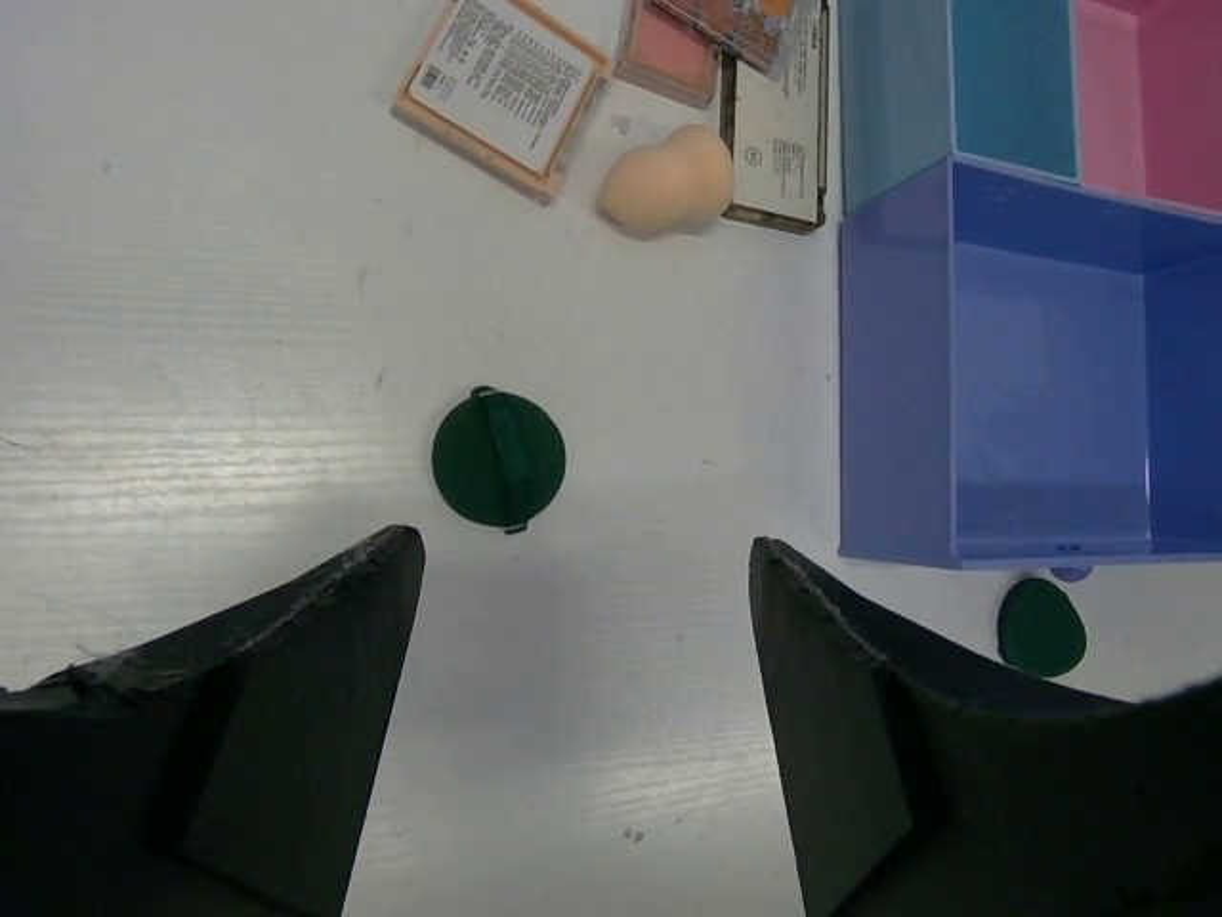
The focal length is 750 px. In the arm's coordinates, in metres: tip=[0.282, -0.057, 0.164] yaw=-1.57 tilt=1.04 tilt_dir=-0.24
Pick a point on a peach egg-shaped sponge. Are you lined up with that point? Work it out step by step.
Peach egg-shaped sponge: pixel (663, 186)
Spot straight below the gripper: (450, 549)
Gap right in the image ~ 0.073 m
Gap up in the image ~ 0.144 m
Image right, in the arm's axes = (cos(yaw), sin(yaw)) = (cos(-1.57), sin(-1.57)) = (0.001, -1.000)
Image up, in the arm's axes = (-sin(yaw), cos(yaw)) = (1.000, 0.001)
Move = gap right * image right + gap up * image up = 0.073 * (0.001, -1.000) + 0.144 * (1.000, 0.001) = (0.144, -0.073) m
Target = tip + move = (0.282, -0.057) + (0.144, -0.073) = (0.426, -0.130) m
Length of the move = sqrt(0.144**2 + (-0.073)**2) = 0.161 m
Lined up (within 0.02 m)? 0.161 >= 0.02, so no
